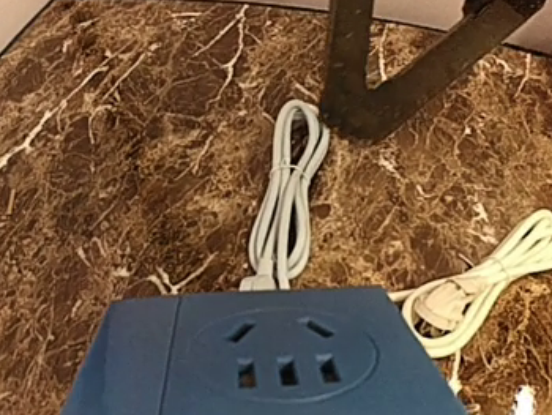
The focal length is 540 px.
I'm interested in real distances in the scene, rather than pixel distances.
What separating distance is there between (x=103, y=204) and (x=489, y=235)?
332mm

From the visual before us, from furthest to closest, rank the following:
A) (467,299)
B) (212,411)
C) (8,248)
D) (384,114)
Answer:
(8,248) > (467,299) > (384,114) > (212,411)

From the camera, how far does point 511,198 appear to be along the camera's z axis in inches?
17.46

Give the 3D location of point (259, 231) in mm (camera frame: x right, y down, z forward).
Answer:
(-13, 18, 416)

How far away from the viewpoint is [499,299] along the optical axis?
0.39 m

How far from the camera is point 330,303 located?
10.5 cm

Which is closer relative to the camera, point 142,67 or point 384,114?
point 384,114

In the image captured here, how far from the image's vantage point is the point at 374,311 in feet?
0.34

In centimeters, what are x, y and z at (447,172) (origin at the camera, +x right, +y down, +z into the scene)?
(15.1, -3.2, 46.3)

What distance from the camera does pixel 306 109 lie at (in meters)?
0.47

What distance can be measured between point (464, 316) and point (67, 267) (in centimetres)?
31.4

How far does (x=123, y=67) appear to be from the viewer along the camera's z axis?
58.6 cm

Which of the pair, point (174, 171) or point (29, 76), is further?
point (29, 76)

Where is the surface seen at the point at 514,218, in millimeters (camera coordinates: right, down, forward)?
(203, 6, 430)

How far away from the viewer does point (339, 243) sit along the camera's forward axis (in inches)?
16.70

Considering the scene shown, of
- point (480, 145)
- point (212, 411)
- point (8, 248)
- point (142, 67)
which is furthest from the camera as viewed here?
point (142, 67)

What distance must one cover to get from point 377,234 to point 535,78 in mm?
285

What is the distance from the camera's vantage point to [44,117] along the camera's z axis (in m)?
0.55

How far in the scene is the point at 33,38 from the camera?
651 millimetres

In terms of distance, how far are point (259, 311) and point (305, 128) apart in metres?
0.40

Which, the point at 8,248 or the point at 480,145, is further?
the point at 480,145

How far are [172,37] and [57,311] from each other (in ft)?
1.17
